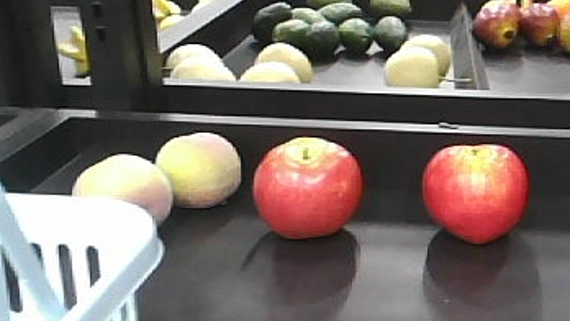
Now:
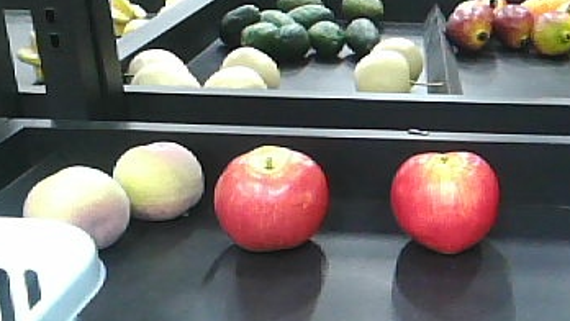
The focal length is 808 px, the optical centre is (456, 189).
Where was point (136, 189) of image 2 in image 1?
[178, 177]
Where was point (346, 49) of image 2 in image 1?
[375, 46]
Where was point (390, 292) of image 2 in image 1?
[421, 279]
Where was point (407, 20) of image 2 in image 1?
[433, 18]
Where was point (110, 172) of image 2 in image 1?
[153, 161]
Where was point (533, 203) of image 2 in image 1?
[559, 196]
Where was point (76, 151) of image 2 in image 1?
[119, 140]
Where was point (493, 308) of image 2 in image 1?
[521, 296]
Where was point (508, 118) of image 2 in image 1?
[535, 113]
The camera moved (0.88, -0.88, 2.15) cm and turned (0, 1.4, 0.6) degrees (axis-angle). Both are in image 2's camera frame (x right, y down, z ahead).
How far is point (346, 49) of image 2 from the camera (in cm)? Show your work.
In image 1: (375, 46)
Lens distortion: small
Corrected for the turn = (375, 46) rotated by (0, -1.4, -0.6) degrees = (354, 47)
Parallax in x = 354 - 346 = 8 px, too small to triangulate
Estimated depth: about 139.1 cm
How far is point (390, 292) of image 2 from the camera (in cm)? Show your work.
In image 1: (421, 279)
Lens distortion: small
Corrected for the turn = (421, 279) rotated by (0, -1.4, -0.6) degrees = (402, 280)
Parallax in x = 402 - 390 = 12 px
Pixels from centre = 402 - 456 = -54 px
Depth = (focal length * move right - pixels from centre * move ahead) / parallax = (808 * 0.88 - (-54) * 2.15) / 12 = (711.04 - (-116.1)) / 12 = 827.14 / 12 = 68.9 cm
